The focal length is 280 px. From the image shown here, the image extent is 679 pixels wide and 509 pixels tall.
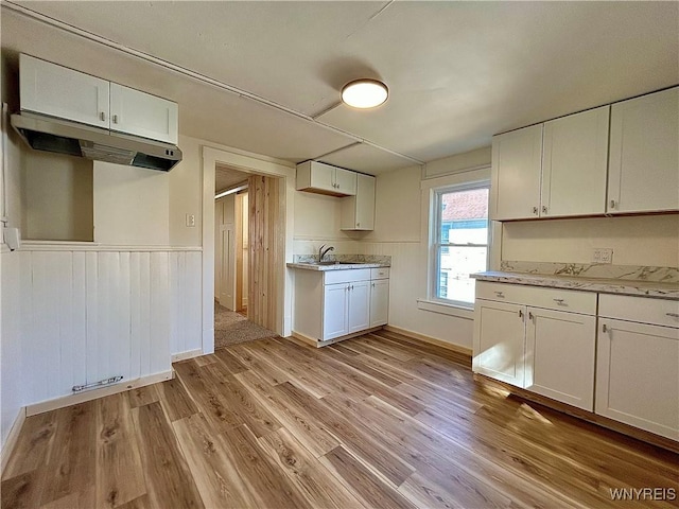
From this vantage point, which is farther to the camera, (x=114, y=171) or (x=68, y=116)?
(x=114, y=171)

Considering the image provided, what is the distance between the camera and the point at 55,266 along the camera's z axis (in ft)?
6.39

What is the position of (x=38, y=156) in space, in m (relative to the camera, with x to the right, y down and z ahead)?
(-2.22, -0.72, 2.05)

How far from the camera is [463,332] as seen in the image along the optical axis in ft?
10.5

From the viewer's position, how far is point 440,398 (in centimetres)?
222

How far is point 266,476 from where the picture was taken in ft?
4.68

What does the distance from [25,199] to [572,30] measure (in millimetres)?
3582

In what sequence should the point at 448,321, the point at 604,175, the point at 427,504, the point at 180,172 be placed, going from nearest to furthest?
1. the point at 427,504
2. the point at 604,175
3. the point at 180,172
4. the point at 448,321

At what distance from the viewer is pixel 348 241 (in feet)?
14.6

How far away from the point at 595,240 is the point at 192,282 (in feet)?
12.4

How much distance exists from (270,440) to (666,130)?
3.27 meters

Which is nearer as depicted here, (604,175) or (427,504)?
(427,504)

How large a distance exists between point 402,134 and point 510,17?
1.40 m

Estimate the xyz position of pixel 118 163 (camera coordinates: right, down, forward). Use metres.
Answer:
(-1.72, -0.70, 2.16)

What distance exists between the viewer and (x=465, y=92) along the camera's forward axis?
1.98m

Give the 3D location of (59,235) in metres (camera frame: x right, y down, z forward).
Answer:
(-2.18, -0.14, 2.17)

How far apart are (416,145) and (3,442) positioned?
3751mm

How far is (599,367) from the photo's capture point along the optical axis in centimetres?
187

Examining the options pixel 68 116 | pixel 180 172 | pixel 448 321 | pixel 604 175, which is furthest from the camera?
pixel 448 321

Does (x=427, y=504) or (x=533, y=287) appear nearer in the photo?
(x=427, y=504)

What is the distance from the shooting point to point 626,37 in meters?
1.44

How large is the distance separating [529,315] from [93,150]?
134 inches

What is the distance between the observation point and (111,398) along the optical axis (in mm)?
2121
